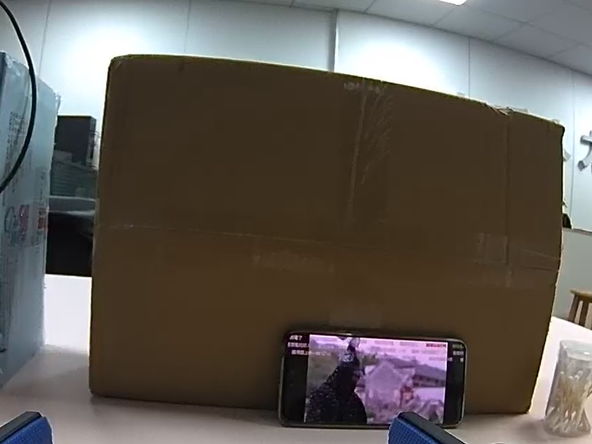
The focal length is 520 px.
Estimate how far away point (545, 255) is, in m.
0.419
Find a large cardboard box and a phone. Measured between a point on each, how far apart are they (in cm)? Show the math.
Large cardboard box: pixel (265, 200), depth ≈ 40.7 cm
Phone: pixel (335, 376), depth ≈ 41.1 cm
Gap in the image plane ≈ 15.2 cm
Depth gap = 41.1 - 40.7 = 0.4 cm
Straight-line distance = √(gap in the image plane² + depth gap²) = √(15.2² + 0.4²) = 15.2 cm
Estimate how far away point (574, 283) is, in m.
2.528
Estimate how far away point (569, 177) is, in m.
3.814
